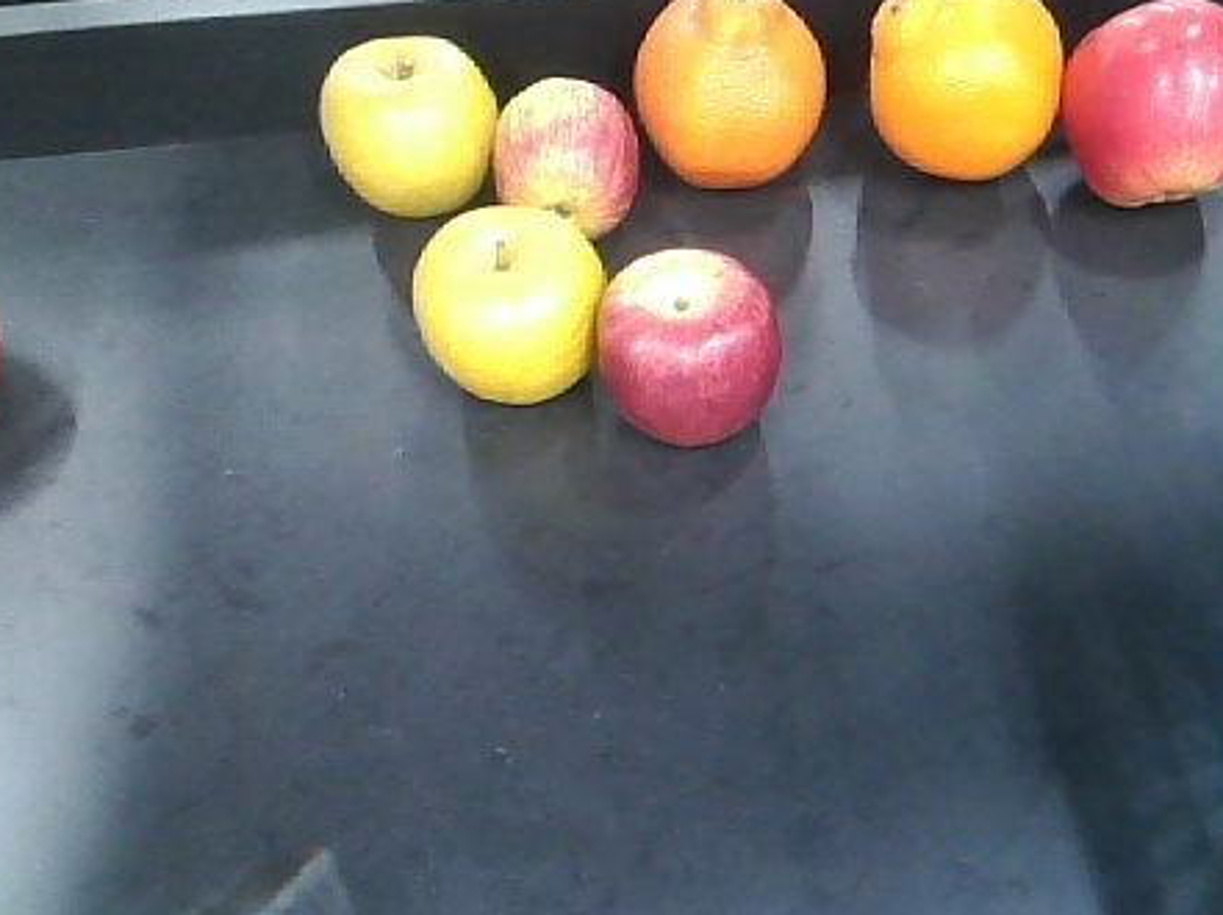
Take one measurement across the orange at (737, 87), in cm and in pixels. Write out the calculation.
True span ≈ 8.9 cm
Endpoints: (636, 87), (825, 87)
Span in the image = 825 - 636 = 189 px
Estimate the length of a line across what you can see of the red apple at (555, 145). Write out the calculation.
True span ≈ 6.5 cm
Endpoints: (500, 122), (635, 179)
Span in the image = sqrt((635 - 500)^2 + (179 - 122)^2) = 147 px
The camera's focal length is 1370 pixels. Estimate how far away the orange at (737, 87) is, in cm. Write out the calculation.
Distance from the camera = focal length * true span / span in the image = 1370 * 8.9 / 189 = 64.5 cm
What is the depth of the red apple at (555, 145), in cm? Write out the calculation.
Distance from the camera = focal length * true span / span in the image = 1370 * 6.5 / 147 = 60.6 cm
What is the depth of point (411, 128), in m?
0.624
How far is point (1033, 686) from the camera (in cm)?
52.4
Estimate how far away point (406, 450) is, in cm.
58.9
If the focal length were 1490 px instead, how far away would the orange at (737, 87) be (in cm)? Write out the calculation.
Distance from the camera = focal length * true span / span in the image = 1490 * 8.9 / 189 = 70.2 cm
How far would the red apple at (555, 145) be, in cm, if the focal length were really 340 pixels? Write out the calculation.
Distance from the camera = focal length * true span / span in the image = 340 * 6.5 / 147 = 15.0 cm
